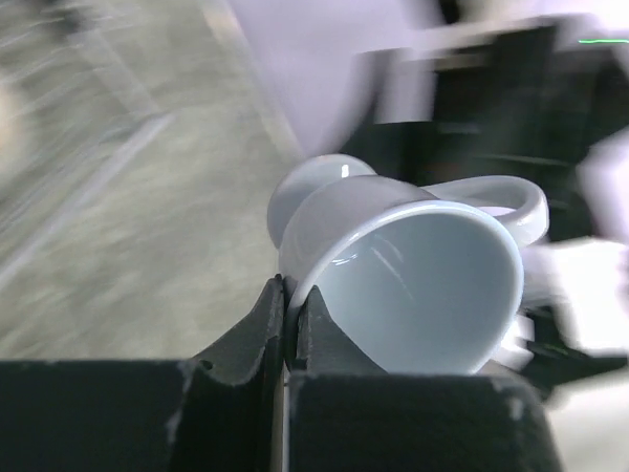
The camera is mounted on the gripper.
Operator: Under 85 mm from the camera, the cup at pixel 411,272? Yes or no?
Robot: No
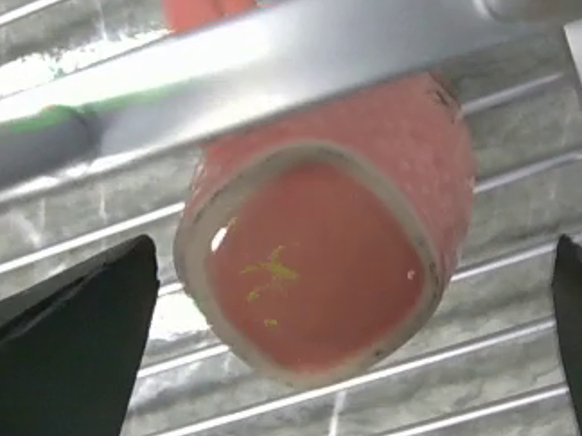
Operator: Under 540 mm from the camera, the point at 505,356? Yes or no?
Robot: Yes
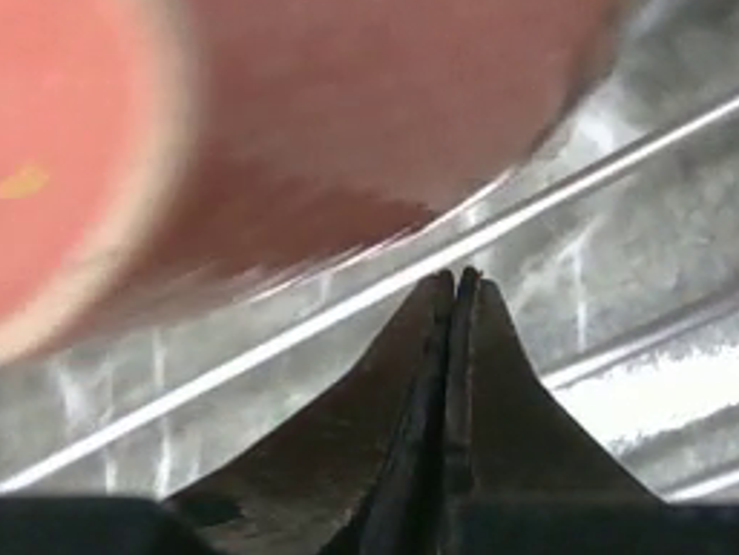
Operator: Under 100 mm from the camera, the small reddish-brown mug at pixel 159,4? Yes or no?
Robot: Yes
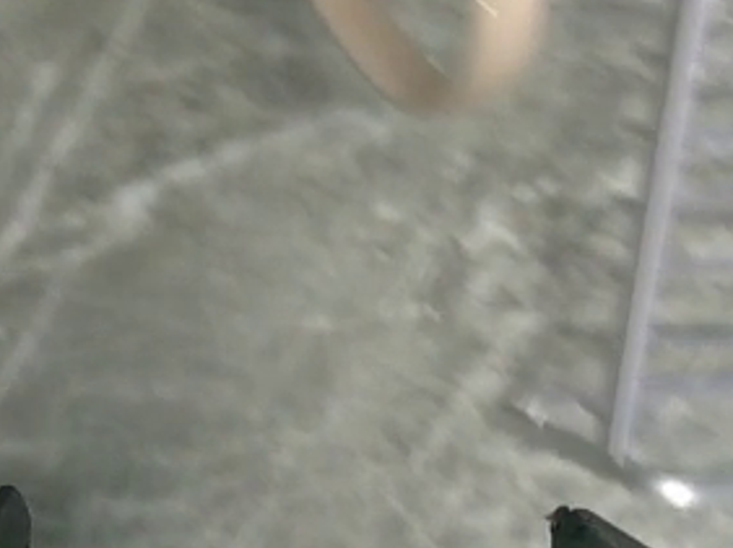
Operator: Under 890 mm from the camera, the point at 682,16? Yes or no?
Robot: Yes
